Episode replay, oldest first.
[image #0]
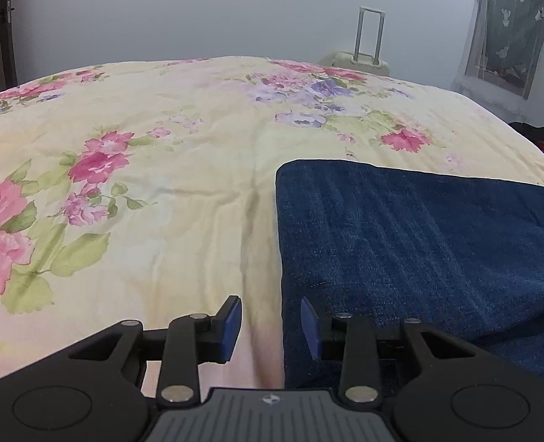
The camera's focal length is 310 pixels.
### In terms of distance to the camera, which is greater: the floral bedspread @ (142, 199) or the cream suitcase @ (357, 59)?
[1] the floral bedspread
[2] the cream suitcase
2

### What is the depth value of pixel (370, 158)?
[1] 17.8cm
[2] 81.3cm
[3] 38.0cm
3

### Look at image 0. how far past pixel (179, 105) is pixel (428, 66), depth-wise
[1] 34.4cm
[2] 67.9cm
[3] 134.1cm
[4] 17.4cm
3

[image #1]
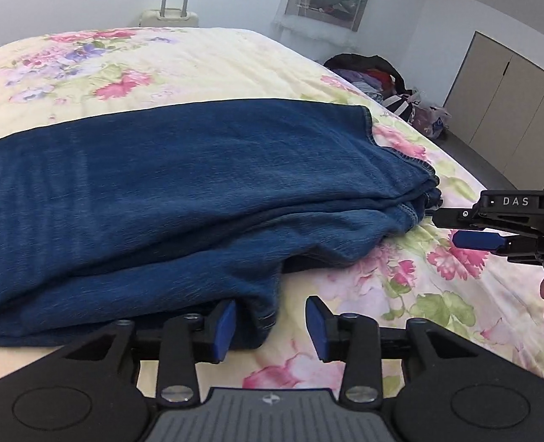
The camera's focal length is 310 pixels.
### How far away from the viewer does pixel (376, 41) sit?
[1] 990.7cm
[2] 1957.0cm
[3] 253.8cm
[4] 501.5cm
3

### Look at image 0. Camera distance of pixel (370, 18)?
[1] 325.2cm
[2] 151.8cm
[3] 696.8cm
2

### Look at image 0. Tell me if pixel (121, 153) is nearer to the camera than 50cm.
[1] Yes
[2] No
1

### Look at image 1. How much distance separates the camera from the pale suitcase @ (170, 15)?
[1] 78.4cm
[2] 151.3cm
2

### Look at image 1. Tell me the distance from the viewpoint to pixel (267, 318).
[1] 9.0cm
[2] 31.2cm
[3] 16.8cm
3

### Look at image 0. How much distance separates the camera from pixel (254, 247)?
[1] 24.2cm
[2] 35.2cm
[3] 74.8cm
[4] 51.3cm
1

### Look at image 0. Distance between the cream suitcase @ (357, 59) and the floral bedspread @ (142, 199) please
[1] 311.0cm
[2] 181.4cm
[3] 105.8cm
2

